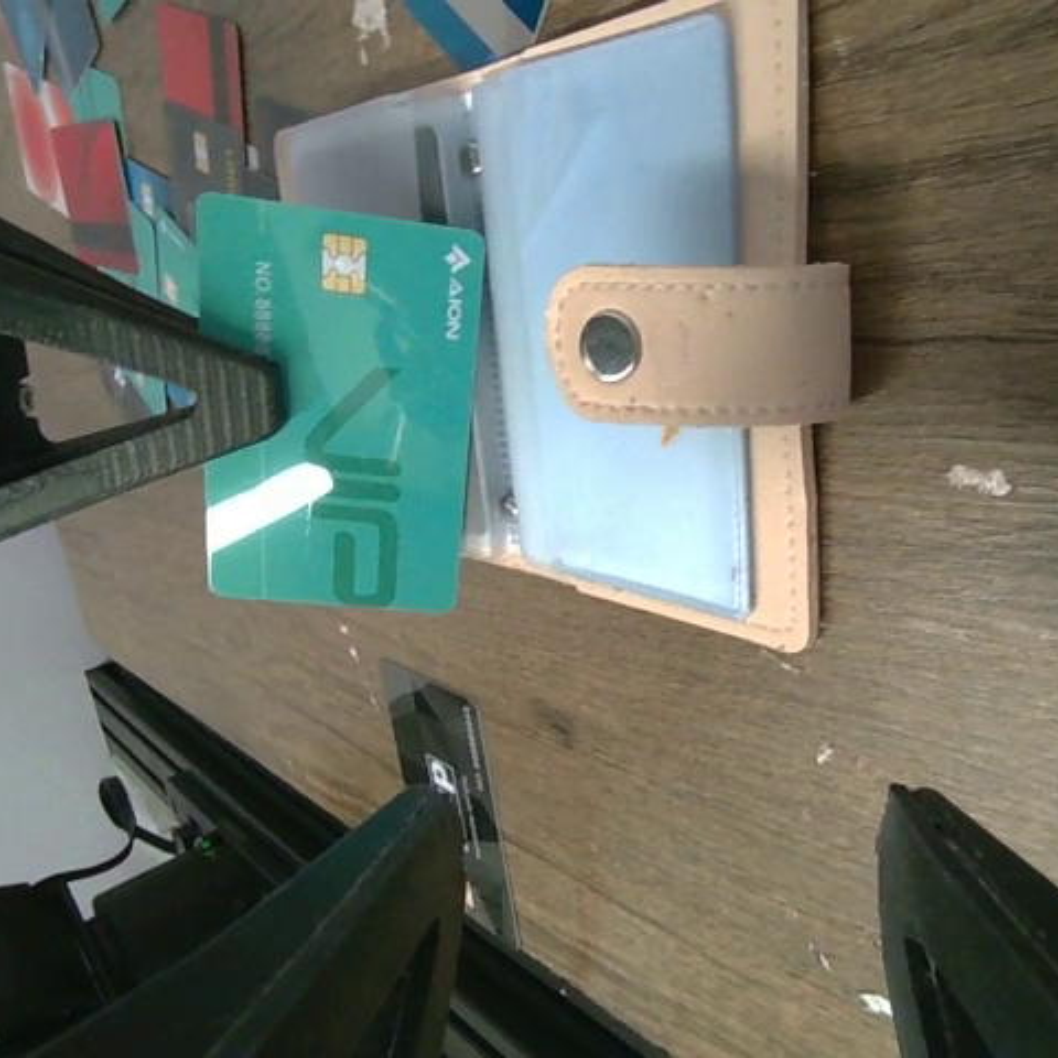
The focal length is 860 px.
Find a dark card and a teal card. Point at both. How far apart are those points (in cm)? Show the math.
Dark card: at (203, 78), depth: about 25.1 cm
Teal card: at (340, 512), depth: about 18.5 cm
Difference in the image plane: about 14.5 cm
Depth difference = 25.1 - 18.5 = 6.6 cm
Distance = sqrt(difference in the image plane^2 + depth difference^2) = sqrt(14.5^2 + 6.6^2) = 15.9 cm
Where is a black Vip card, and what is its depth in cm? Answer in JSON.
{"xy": [437, 728], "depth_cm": 25.8}
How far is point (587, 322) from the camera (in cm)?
12.2
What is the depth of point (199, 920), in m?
0.407
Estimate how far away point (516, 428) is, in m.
0.179
